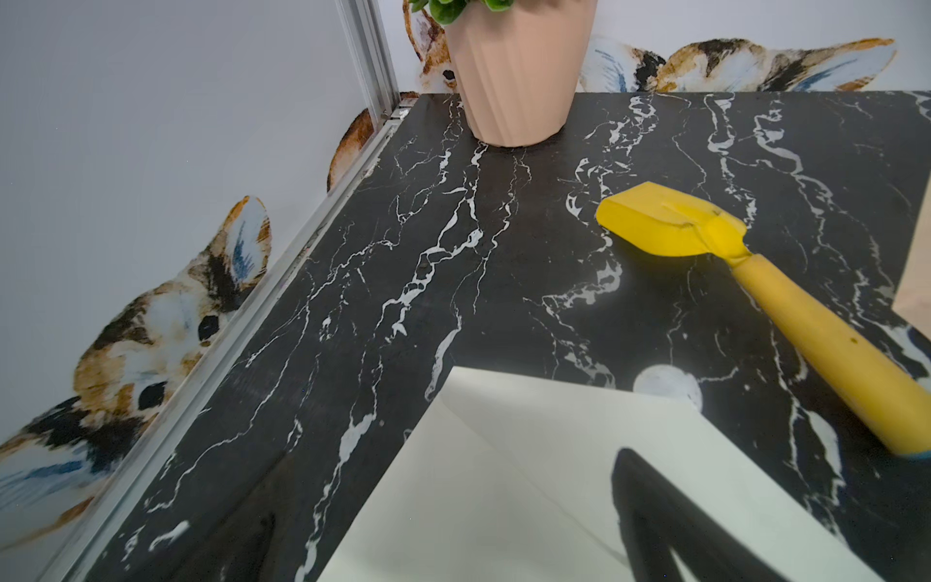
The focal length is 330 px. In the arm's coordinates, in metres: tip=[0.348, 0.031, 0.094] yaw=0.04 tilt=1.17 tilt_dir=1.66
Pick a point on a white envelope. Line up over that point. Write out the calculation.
White envelope: pixel (489, 502)
Spot straight below the gripper: (476, 511)
Error right in the image: about 0.006 m
Error up in the image: about 0.004 m
Image right, in the arm's axes = (cos(yaw), sin(yaw)) = (cos(0.04), sin(0.04)) = (0.999, 0.040)
Image up, in the arm's axes = (-sin(yaw), cos(yaw)) = (-0.040, 0.999)
Move = error right * image right + error up * image up = 0.006 * (0.999, 0.040) + 0.004 * (-0.040, 0.999) = (0.006, 0.004) m
Target = tip + move = (0.348, 0.031) + (0.006, 0.004) = (0.354, 0.035) m
Distance to move = sqrt(0.006^2 + 0.004^2) = 0.007 m
Lined up before moving (within 0.02 m)? 0.007 < 0.02, so yes
